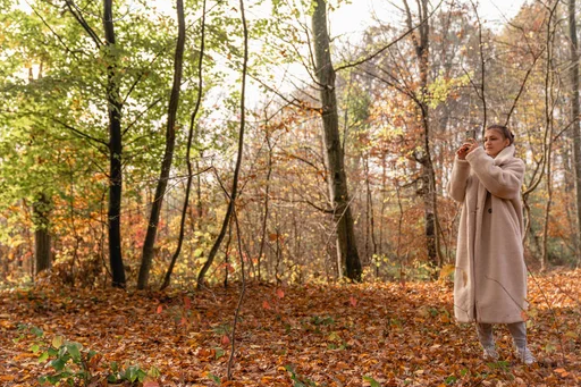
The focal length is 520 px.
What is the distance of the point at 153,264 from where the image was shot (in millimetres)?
13201

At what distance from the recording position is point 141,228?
14.1m

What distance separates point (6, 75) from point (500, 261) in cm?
836

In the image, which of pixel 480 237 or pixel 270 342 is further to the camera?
pixel 270 342

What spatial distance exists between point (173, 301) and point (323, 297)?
7.67ft

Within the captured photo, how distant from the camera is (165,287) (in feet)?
28.5

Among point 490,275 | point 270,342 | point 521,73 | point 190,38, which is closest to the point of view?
point 490,275

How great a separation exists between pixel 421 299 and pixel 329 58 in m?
5.06

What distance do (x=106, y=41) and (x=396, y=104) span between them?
879 cm

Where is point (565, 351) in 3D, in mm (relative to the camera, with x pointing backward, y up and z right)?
(-4389, -1308, 2282)

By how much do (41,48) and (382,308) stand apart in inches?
292

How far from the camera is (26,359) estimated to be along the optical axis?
4.94 meters

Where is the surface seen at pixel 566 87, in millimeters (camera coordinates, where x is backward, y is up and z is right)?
(-16945, 3425, 8950)

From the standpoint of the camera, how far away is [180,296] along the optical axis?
8.12m

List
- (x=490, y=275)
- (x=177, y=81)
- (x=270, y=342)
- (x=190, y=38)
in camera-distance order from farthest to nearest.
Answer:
(x=190, y=38), (x=177, y=81), (x=270, y=342), (x=490, y=275)

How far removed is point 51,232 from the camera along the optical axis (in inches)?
431

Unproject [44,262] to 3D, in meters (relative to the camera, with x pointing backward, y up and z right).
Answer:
(-13.45, -1.82, -6.47)

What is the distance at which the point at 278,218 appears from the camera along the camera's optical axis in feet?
51.8

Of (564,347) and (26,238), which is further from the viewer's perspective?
(26,238)

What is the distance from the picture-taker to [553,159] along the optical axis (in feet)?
74.8

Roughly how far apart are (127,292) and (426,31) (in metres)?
11.2

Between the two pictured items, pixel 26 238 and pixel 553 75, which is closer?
pixel 553 75

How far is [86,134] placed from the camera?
30.2 feet
